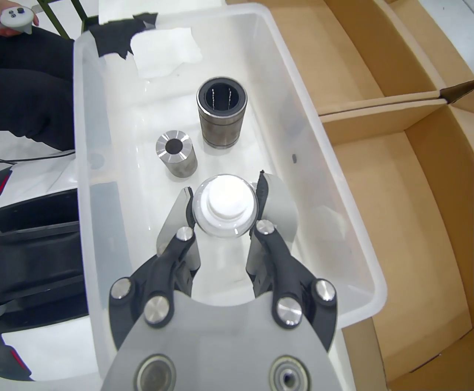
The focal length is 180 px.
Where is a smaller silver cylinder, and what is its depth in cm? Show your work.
Position in the image: (175, 150)
Endpoints: (164, 163), (192, 143)
Span in pixels = √((192 - 164)² + (163 - 143)²) = 34 px
Real span ≈ 3.5 cm
Distance from the camera = focal length × real span / span in pixels = 180 × 3.5 / 34 = 18.5 cm
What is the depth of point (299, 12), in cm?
30.6
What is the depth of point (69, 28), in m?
1.059
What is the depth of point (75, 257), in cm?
47.1
